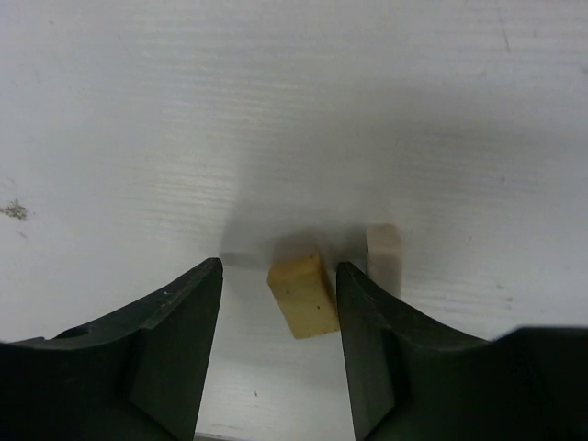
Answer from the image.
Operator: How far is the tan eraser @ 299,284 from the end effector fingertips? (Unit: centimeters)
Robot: 1.7 centimeters
